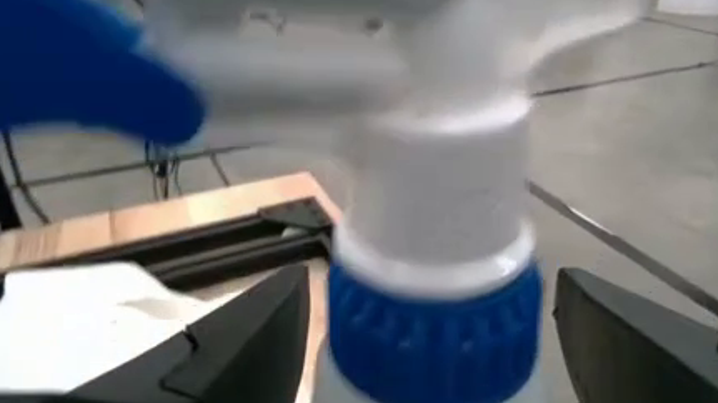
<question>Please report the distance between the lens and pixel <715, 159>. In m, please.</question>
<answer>2.73m</answer>
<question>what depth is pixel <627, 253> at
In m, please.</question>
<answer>2.00m</answer>
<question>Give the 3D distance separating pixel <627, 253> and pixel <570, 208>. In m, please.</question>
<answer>0.38m</answer>
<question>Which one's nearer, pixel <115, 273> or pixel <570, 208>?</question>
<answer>pixel <115, 273></answer>
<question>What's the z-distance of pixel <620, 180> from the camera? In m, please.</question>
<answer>2.54m</answer>
